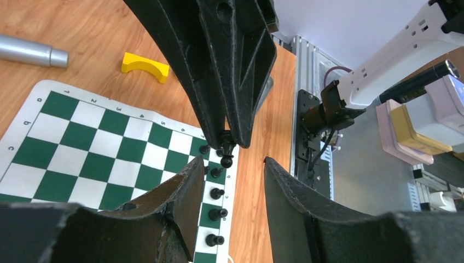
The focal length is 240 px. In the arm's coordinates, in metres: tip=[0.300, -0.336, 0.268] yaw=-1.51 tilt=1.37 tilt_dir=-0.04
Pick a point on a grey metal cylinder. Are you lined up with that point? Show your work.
Grey metal cylinder: at (19, 50)
Where the gripper would land if lowered vertically: (228, 165)
Error right in the image ≈ -0.221 m
Error up in the image ≈ 0.190 m
Image right, in the arm's axes = (cos(yaw), sin(yaw)) = (cos(-1.51), sin(-1.51)) = (0.061, -0.998)
Image up, in the arm's axes = (-sin(yaw), cos(yaw)) = (0.998, 0.061)
Move = error right · image right + error up · image up = -0.221 · (0.061, -0.998) + 0.190 · (0.998, 0.061) = (0.176, 0.232) m
Goal = tip + move = (0.300, -0.336) + (0.176, 0.232) = (0.476, -0.104) m
Distance to move = √(0.176² + 0.232²) = 0.291 m
Lined up (within 0.02 m)? 0.291 ≥ 0.02, so no
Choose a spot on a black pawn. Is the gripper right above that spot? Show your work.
Black pawn: at (215, 239)
Where the gripper would land if lowered vertically: (228, 165)
Error right in the image ≈ 0.089 m (measured in the arm's xy plane; from this camera angle, the point appears left of the landing spot)
Error up in the image ≈ -0.035 m
Image right, in the arm's axes = (cos(yaw), sin(yaw)) = (cos(-1.51), sin(-1.51)) = (0.061, -0.998)
Image up, in the arm's axes = (-sin(yaw), cos(yaw)) = (0.998, 0.061)
Move = error right · image right + error up · image up = 0.089 · (0.061, -0.998) + (-0.035) · (0.998, 0.061) = (-0.030, -0.091) m
Goal = tip + move = (0.300, -0.336) + (-0.030, -0.091) = (0.270, -0.427) m
Distance to move = √((-0.030)² + (-0.091)²) = 0.096 m
Lined up (within 0.02 m)? 0.096 ≥ 0.02, so no
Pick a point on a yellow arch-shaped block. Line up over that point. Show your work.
Yellow arch-shaped block: at (134, 62)
Where the gripper would land if lowered vertically: (228, 165)
Error right in the image ≈ -0.082 m
Error up in the image ≈ 0.234 m
Image right, in the arm's axes = (cos(yaw), sin(yaw)) = (cos(-1.51), sin(-1.51)) = (0.061, -0.998)
Image up, in the arm's axes = (-sin(yaw), cos(yaw)) = (0.998, 0.061)
Move = error right · image right + error up · image up = -0.082 · (0.061, -0.998) + 0.234 · (0.998, 0.061) = (0.229, 0.096) m
Goal = tip + move = (0.300, -0.336) + (0.229, 0.096) = (0.529, -0.240) m
Distance to move = √(0.229² + 0.096²) = 0.248 m
Lined up to begin with (within 0.02 m)? 0.248 ≥ 0.02, so no
